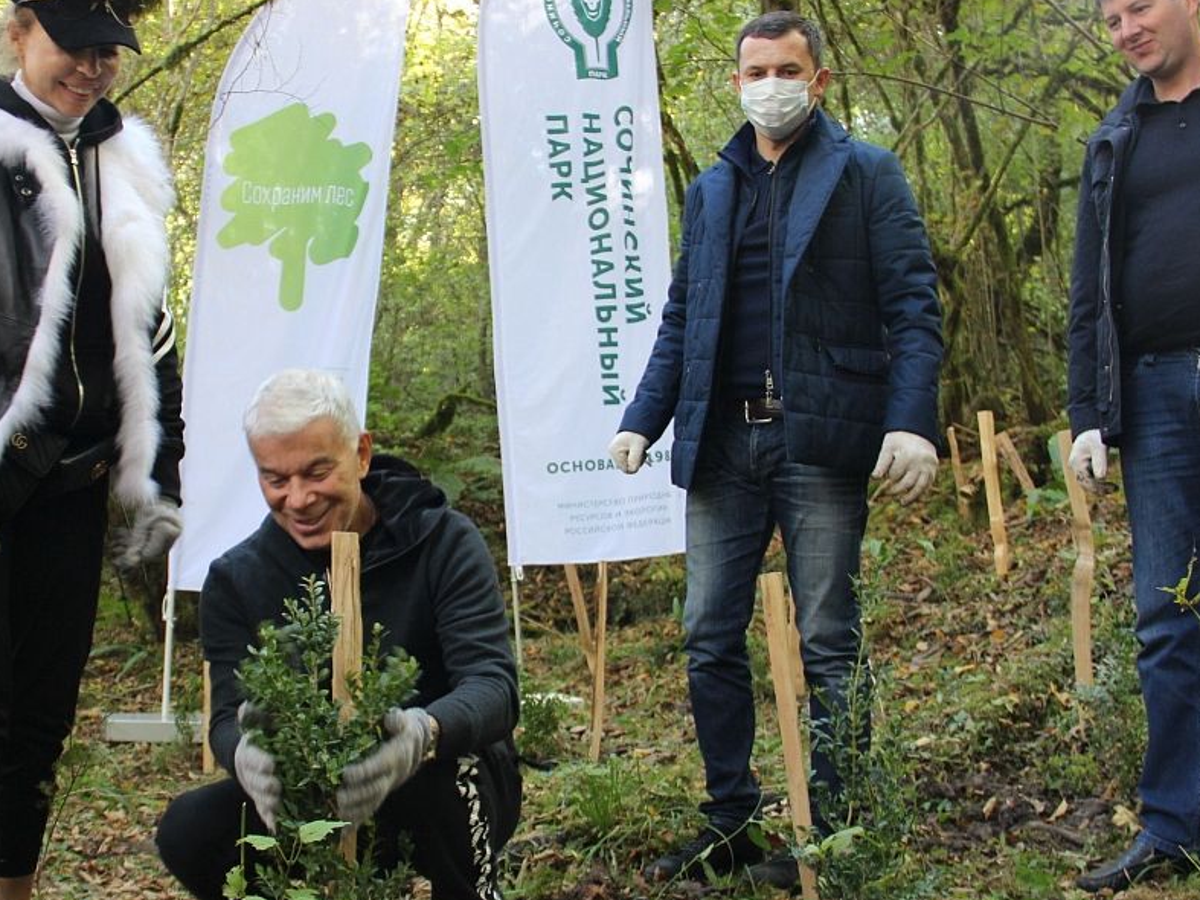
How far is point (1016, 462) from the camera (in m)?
8.148
